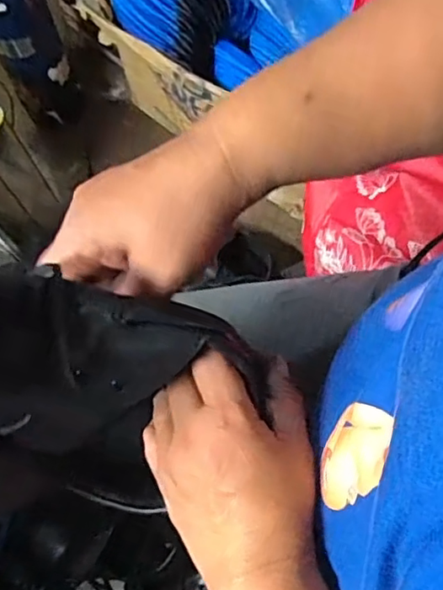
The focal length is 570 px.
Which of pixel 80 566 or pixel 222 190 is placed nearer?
pixel 222 190

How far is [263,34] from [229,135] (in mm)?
535

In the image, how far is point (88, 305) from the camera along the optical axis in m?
0.272

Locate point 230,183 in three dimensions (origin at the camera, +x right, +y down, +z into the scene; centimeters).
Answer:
(0.5, -4.9, 28.4)

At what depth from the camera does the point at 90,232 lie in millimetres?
292

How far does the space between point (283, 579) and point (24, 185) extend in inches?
30.71

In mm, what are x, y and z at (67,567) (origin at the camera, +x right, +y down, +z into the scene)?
(-197, 350, 699)

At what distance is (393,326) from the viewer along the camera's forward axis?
292mm

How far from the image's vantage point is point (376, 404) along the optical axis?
26.0cm

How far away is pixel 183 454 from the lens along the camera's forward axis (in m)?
0.277

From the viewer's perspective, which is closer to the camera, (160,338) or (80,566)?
(160,338)

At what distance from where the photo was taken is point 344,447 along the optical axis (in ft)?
0.886

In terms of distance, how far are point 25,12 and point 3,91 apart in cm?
25.1

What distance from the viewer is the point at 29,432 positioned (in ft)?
0.991

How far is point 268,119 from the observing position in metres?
0.282

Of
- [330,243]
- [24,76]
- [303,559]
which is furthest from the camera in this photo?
[24,76]

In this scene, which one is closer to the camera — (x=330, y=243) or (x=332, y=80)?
(x=332, y=80)

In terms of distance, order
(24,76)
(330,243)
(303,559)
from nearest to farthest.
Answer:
(303,559)
(330,243)
(24,76)

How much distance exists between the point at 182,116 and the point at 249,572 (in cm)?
72.1

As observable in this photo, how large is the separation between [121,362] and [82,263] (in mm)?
59

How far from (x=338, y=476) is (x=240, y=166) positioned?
155 millimetres

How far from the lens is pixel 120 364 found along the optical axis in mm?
272

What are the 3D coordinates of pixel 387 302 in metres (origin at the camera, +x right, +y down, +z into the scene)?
(0.092, 0.006, 0.315)
